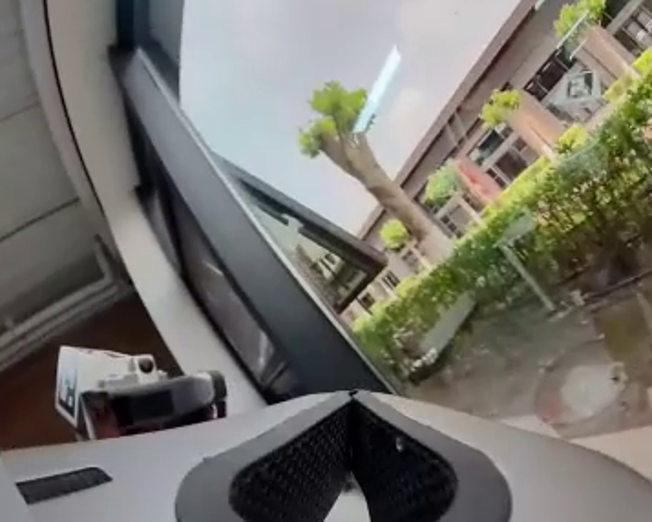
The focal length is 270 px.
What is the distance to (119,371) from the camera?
24.1 cm

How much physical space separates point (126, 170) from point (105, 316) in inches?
47.99

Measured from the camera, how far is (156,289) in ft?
4.06

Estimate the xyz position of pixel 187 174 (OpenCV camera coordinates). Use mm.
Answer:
(-324, -200, 596)

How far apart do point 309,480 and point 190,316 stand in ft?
4.31

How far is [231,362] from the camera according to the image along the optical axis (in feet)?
3.83

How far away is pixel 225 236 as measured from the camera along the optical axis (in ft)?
1.79

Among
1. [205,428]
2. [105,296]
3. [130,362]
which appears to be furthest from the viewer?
[105,296]

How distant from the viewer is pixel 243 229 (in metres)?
0.56

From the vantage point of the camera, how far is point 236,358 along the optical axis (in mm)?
1183

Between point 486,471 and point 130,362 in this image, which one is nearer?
point 486,471

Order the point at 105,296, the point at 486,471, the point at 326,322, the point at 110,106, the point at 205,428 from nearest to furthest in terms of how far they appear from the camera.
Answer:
the point at 486,471 < the point at 205,428 < the point at 326,322 < the point at 110,106 < the point at 105,296

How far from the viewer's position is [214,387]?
0.27 metres

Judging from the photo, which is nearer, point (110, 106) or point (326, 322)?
point (326, 322)

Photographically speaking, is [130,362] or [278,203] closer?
[130,362]

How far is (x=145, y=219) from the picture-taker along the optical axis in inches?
55.22

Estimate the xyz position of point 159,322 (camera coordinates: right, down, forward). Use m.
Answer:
(-0.767, 0.279, 1.166)

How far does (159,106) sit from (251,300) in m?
0.65

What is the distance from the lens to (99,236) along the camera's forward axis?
171.7 cm

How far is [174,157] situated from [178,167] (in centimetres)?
3.5

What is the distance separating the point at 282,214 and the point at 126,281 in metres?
1.85

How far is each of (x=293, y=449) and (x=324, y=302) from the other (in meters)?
0.47

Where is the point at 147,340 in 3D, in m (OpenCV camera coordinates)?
(-1.358, 0.596, 1.872)
